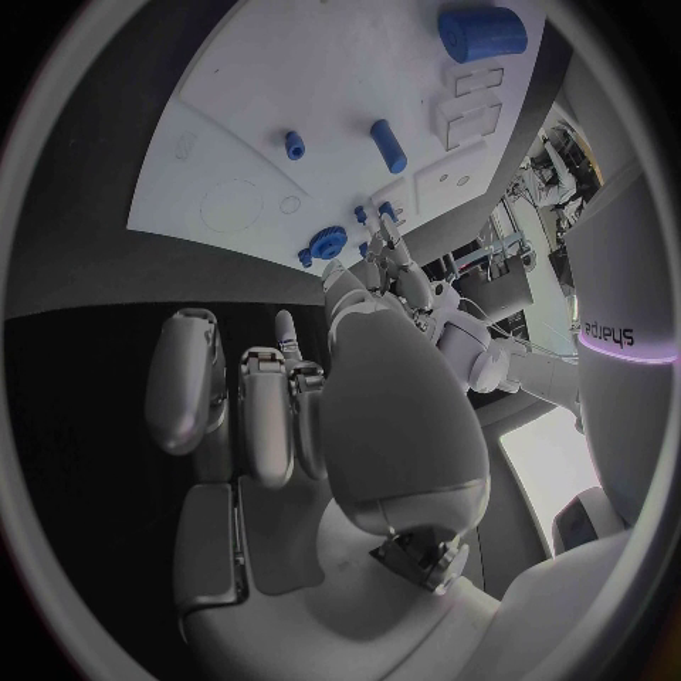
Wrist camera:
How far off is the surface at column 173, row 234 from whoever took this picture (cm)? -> About 13.6 centimeters.
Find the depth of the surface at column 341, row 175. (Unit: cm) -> About 15.6 centimeters.
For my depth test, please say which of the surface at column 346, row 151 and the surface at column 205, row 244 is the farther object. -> The surface at column 205, row 244.
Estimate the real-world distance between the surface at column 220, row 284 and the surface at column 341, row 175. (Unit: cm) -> About 22.5 centimeters.
